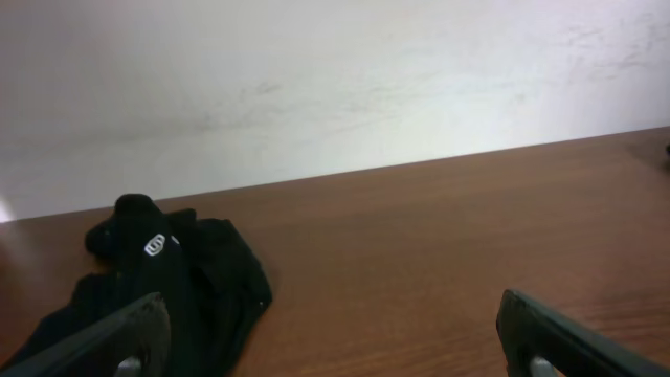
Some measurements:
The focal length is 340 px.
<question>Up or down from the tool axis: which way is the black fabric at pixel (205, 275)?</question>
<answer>down</answer>
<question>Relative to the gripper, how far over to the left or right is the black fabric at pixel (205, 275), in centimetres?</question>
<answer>13.5 centimetres to the left</answer>
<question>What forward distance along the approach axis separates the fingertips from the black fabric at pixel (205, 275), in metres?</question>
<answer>0.205 metres</answer>
